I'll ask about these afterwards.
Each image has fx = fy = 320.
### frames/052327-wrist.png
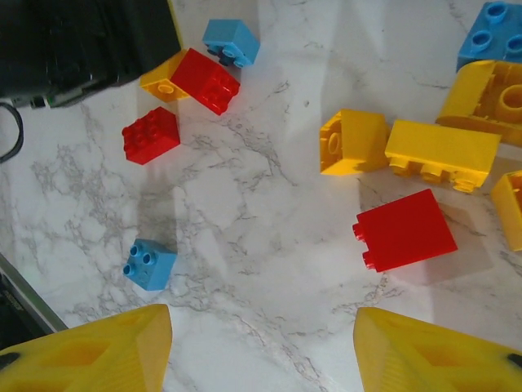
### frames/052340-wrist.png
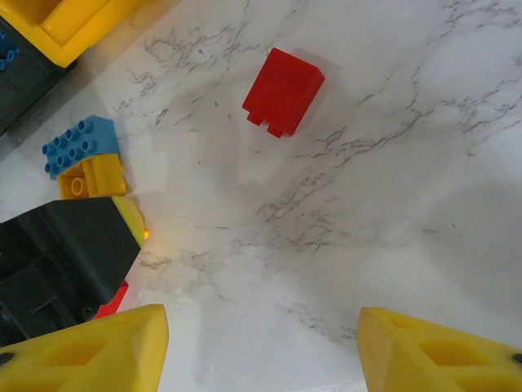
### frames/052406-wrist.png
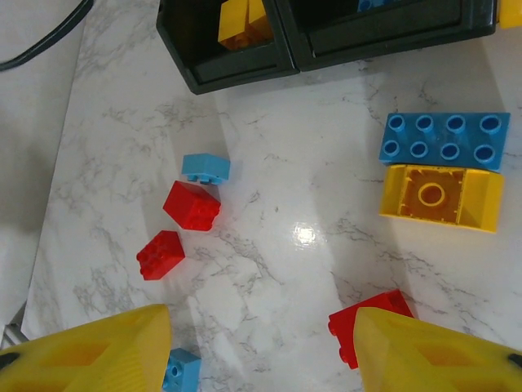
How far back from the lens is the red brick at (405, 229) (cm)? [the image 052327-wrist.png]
15.7 cm
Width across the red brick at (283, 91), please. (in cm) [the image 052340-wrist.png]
3.4 cm
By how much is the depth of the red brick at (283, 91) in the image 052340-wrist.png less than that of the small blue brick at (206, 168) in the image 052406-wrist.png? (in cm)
10.6 cm
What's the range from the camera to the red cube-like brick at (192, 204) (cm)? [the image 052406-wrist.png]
28.5 cm
